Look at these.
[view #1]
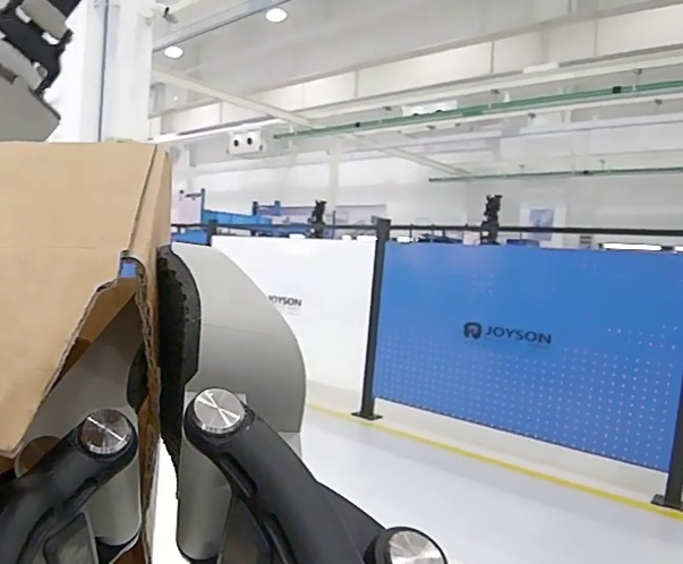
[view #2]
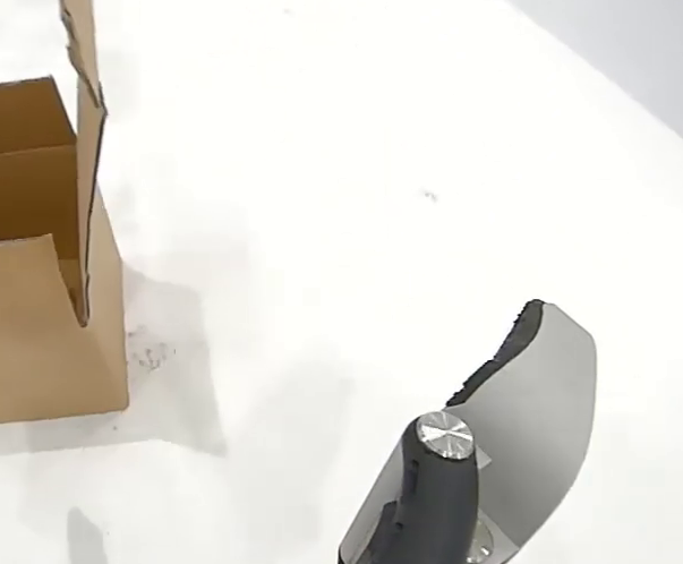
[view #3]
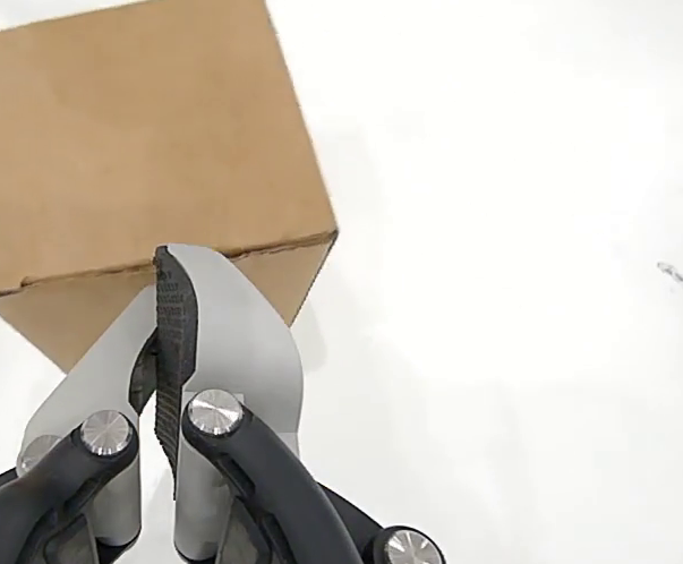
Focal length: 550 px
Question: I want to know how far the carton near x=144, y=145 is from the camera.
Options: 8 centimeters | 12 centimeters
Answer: 12 centimeters

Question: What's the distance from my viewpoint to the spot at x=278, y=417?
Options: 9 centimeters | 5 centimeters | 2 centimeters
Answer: 9 centimeters

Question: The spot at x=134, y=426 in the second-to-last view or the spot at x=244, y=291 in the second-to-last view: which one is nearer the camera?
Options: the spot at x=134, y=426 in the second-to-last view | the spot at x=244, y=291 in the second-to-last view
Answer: the spot at x=134, y=426 in the second-to-last view

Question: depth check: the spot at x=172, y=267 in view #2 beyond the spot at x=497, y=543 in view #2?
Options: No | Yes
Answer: Yes

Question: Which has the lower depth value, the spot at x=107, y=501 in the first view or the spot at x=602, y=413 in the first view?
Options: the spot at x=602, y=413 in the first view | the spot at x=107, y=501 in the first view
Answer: the spot at x=107, y=501 in the first view

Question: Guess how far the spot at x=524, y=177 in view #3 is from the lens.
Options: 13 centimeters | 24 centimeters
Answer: 24 centimeters

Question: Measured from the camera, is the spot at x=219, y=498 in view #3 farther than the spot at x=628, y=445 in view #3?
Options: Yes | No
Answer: No

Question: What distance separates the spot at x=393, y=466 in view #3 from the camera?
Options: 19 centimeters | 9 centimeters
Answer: 19 centimeters

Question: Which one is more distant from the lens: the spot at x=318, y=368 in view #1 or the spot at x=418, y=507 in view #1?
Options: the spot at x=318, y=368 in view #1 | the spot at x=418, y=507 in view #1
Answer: the spot at x=318, y=368 in view #1

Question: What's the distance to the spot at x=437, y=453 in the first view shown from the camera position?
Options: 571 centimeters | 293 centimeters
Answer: 293 centimeters

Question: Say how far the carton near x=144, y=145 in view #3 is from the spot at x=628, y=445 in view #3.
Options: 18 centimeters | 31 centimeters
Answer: 18 centimeters

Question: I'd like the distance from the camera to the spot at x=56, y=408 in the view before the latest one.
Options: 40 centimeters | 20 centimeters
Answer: 20 centimeters

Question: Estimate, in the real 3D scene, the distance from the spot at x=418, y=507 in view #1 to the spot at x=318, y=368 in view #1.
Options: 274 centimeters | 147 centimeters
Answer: 147 centimeters

